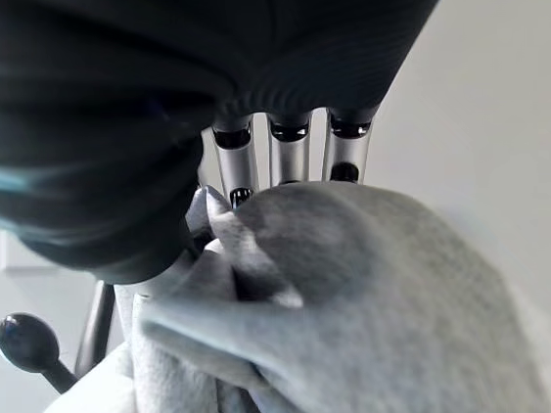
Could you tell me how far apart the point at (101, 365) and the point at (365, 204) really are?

0.085 metres

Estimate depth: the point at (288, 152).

0.140 metres

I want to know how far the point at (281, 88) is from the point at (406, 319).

0.065 metres

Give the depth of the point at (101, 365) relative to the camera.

0.083 metres

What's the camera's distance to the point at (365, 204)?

0.088 metres

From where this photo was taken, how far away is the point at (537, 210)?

0.420 metres

